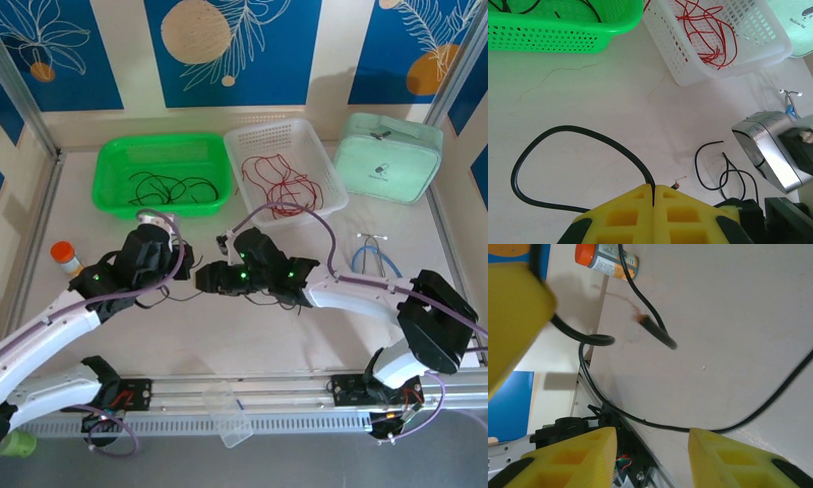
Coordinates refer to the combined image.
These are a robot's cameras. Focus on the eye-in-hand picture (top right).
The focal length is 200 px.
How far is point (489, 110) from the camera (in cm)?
25.1
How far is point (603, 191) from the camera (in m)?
0.268
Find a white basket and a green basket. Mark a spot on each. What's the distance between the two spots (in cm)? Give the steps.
White basket: pixel (762, 48), depth ≈ 41.8 cm
Green basket: pixel (549, 39), depth ≈ 25.8 cm
Offset in the image plane ≈ 37.1 cm
Depth offset = 41.8 - 25.8 = 16.0 cm
Distance = √(offset in the image plane² + depth offset²) = √(37.1² + 16.0²) = 40.4 cm
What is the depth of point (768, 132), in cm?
11.5
